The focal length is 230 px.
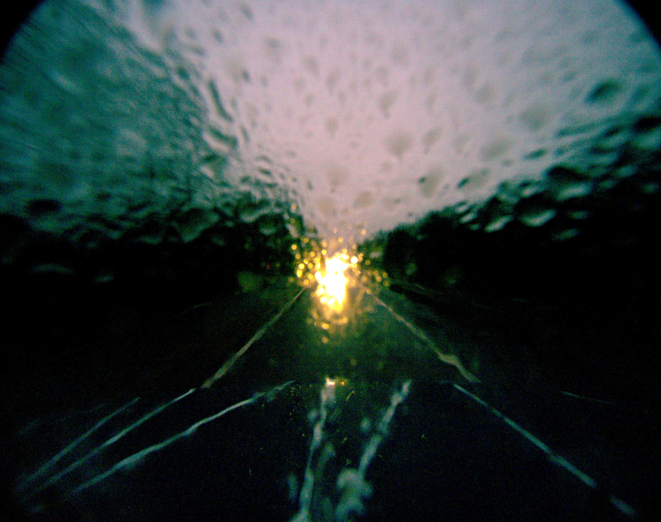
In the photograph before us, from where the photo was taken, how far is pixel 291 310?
8.15 m

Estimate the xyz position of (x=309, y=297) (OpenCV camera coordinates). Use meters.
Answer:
(-1.07, 1.58, 10.99)

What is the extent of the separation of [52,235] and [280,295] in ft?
29.1

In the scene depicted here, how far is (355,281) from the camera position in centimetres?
1859

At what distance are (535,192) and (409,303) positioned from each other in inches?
890

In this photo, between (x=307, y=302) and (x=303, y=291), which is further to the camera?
(x=303, y=291)

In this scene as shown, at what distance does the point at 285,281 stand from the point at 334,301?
1250 cm

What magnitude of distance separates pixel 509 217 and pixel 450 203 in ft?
45.0

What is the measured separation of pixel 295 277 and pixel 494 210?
21475 millimetres

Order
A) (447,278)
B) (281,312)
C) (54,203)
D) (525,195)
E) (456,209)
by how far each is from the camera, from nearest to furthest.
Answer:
(281,312), (54,203), (447,278), (525,195), (456,209)

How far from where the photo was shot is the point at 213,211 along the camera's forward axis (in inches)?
887

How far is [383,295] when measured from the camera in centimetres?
1119

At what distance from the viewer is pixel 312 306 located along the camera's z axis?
29.2 ft

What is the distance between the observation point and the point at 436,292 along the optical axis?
1242cm

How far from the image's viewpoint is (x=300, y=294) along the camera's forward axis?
11973 millimetres

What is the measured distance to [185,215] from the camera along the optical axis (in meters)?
18.3

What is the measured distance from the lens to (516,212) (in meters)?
21.8

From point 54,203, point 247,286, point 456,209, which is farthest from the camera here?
point 456,209

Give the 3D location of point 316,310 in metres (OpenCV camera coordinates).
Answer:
(-0.52, 1.59, 7.96)

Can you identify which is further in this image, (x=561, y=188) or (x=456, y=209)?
(x=456, y=209)

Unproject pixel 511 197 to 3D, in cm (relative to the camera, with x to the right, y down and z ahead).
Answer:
(1766, -648, 2278)

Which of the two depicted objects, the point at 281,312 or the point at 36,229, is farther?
the point at 36,229

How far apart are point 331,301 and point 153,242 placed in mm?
11814
